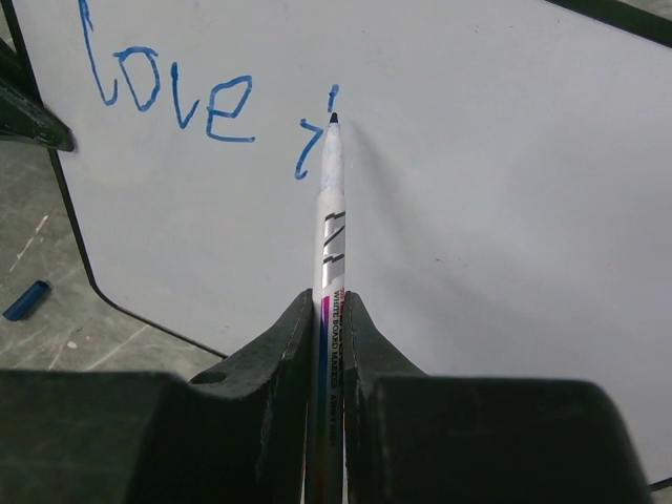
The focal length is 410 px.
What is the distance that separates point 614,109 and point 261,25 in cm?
13.5

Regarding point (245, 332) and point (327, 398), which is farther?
point (245, 332)

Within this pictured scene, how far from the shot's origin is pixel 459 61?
0.488ft

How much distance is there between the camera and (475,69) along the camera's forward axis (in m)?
0.149

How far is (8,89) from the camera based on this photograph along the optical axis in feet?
0.673

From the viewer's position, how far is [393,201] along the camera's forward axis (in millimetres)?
196

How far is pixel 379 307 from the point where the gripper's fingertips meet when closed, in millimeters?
100

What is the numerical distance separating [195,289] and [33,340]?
190 mm

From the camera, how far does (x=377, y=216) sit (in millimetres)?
204

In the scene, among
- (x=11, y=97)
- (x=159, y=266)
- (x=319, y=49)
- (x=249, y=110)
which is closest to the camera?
(x=319, y=49)

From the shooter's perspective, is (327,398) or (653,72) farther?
(653,72)

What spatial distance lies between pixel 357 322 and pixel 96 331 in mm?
328

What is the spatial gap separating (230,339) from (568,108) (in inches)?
10.43

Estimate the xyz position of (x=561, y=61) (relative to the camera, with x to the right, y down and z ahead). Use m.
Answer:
(0.075, -0.065, 0.140)

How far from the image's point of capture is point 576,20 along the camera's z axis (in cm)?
13.2

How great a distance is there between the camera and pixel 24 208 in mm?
361

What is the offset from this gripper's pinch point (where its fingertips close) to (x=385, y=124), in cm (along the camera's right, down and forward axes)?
(2.3, -7.1, 2.3)

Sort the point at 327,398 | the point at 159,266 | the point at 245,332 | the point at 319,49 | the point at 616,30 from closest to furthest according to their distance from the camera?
1. the point at 327,398
2. the point at 616,30
3. the point at 319,49
4. the point at 159,266
5. the point at 245,332

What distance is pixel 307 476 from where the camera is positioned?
103 mm

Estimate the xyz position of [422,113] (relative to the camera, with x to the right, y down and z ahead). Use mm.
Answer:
(32, -55, 165)

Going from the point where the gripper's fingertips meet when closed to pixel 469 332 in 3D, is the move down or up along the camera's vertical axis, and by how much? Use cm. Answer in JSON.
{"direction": "down", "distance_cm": 2.9}

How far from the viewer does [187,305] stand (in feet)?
0.977

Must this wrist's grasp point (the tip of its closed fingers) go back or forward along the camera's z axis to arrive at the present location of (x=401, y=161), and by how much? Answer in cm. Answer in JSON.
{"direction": "forward", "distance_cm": 3.2}

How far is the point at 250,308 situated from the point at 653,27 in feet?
0.813

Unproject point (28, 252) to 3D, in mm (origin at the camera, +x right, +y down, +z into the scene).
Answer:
(-278, 2, 359)

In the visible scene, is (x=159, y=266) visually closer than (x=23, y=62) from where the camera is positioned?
No

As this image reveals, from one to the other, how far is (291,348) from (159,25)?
15.6 centimetres
